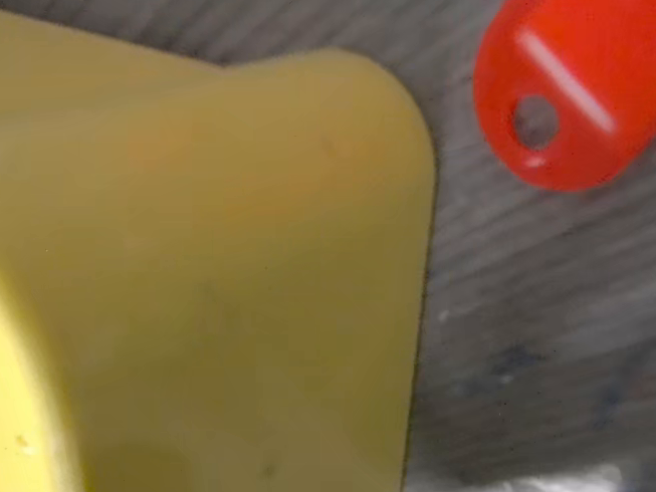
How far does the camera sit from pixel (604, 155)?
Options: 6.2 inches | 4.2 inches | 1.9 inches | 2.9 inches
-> 2.9 inches
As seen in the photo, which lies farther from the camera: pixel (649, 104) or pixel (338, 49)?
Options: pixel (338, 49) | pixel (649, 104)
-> pixel (338, 49)
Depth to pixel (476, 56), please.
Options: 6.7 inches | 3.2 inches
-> 3.2 inches
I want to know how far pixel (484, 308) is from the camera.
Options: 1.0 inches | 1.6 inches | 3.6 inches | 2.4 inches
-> 3.6 inches
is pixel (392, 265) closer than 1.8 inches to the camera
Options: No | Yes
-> No
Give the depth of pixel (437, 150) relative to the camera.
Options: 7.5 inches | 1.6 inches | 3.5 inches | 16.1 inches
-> 3.5 inches
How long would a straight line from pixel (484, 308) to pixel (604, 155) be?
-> 1.1 inches
